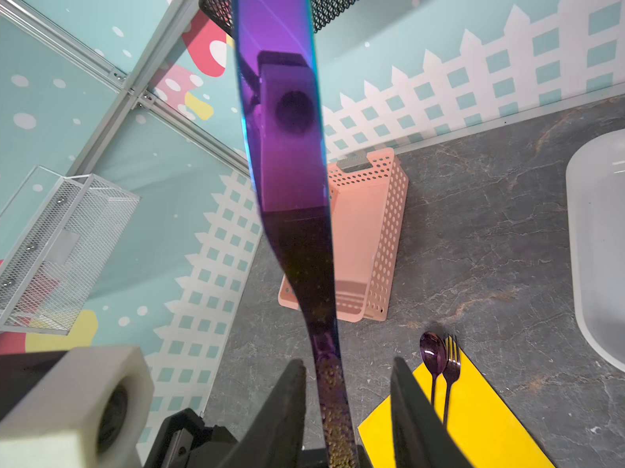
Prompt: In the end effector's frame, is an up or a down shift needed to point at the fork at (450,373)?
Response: In the end effector's frame, the vertical direction toward the fork at (450,373) is down.

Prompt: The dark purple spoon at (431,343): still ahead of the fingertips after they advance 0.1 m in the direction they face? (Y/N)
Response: Y

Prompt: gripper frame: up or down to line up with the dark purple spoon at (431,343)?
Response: To aim directly at the dark purple spoon at (431,343), the end effector must shift, in its own frame, down.

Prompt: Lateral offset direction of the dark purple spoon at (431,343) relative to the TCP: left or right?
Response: Confirmed: right.

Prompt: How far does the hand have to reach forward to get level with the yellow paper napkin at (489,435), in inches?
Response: 4.4 in forward.

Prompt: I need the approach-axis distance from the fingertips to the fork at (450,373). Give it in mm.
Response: That'd be 176 mm.

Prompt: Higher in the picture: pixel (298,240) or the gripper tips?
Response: In the picture, pixel (298,240) appears higher than the gripper tips.

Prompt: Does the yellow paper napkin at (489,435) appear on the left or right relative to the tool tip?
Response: Going by the photo, right.

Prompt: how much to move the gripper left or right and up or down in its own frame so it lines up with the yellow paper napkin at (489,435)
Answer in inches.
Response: It's 6.8 in right and 10.4 in down in the gripper's frame.

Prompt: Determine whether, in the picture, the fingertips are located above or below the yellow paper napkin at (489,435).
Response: The fingertips appear above the yellow paper napkin at (489,435) in the picture.

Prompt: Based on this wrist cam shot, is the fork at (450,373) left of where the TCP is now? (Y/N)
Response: N

